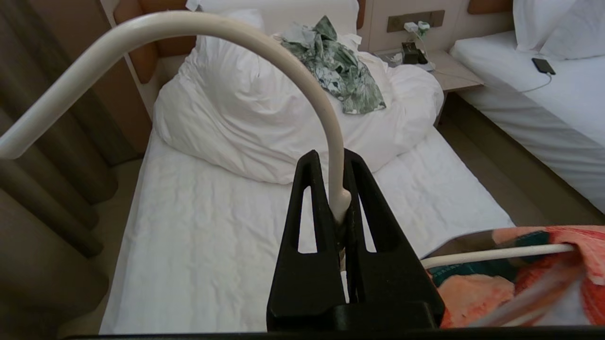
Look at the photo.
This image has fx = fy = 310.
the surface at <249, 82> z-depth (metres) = 0.92
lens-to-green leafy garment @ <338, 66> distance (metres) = 0.97
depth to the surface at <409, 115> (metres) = 1.12
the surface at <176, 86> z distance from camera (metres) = 1.16
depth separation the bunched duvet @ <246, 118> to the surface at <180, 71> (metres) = 0.22
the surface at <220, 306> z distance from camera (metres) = 0.78
